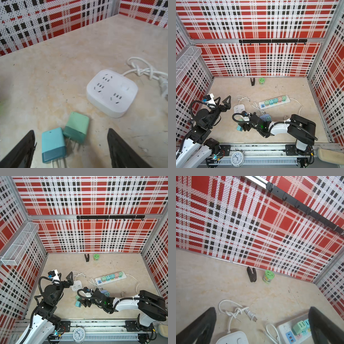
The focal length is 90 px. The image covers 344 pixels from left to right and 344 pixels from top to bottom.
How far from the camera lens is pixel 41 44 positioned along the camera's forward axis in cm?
41.2

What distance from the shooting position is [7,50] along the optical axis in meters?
0.41

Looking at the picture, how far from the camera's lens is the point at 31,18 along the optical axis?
39.5cm

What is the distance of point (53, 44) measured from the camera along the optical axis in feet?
1.35

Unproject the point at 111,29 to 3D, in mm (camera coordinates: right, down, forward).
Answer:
(130, -256, 487)

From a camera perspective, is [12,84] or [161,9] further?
[161,9]

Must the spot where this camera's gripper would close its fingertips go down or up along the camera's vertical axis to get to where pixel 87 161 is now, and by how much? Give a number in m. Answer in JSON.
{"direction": "down", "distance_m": 0.080}

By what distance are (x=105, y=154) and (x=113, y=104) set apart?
8.8 centimetres

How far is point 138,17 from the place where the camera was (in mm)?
588

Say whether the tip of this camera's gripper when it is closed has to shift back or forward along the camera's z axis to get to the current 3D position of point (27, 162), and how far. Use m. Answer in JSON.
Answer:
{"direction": "back", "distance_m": 0.020}

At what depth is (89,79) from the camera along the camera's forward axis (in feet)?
0.94

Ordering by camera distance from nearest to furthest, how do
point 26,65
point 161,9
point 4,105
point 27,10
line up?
point 4,105 → point 26,65 → point 27,10 → point 161,9

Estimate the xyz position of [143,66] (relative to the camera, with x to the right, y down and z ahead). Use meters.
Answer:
(0.180, -0.051, 0.323)

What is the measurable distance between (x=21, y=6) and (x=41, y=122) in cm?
44.4

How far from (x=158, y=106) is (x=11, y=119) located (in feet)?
1.13

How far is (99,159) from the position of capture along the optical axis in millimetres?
175

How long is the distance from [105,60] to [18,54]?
13.86 inches

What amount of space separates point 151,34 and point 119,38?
134 millimetres

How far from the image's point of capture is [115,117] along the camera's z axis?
215 mm

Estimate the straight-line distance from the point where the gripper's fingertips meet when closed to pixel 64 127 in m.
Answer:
0.12

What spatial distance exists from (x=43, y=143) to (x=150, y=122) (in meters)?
0.22

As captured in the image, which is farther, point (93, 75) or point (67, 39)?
point (67, 39)

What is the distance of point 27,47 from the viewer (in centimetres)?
39.5

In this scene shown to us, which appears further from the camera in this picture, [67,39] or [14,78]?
[67,39]

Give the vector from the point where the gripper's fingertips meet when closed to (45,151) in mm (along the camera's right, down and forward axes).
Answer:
(-49, 58, 58)

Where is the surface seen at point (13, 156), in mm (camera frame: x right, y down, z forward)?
(-47, 45, 57)

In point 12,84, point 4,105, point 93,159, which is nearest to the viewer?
point 93,159
